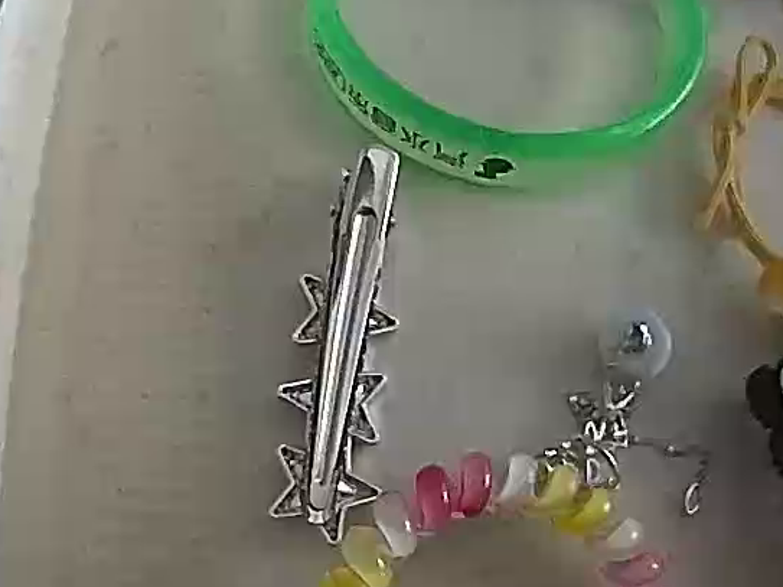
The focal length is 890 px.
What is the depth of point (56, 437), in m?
0.143
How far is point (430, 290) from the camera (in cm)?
14.8
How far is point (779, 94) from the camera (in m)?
0.157
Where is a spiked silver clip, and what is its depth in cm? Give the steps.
Position in the image: (342, 322)
Edges: (320, 530), (355, 165)
Size in pixels = √((355 - 320)² + (530 - 165)²) = 367 px
Actual size ≈ 6.0 cm
Depth = focal length × actual size / size in pixels = 890 × 6.0 / 367 = 14.6 cm
